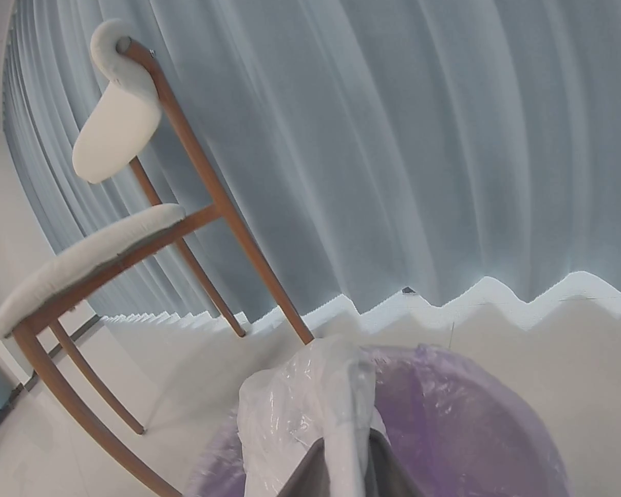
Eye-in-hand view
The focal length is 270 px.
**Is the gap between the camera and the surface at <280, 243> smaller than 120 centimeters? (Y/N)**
Y

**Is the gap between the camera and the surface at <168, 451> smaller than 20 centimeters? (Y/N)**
N

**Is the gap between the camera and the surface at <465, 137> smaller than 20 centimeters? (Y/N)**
N

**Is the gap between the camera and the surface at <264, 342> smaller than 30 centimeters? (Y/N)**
N

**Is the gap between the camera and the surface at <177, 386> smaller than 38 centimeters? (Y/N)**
N

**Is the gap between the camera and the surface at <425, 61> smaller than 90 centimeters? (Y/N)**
Y

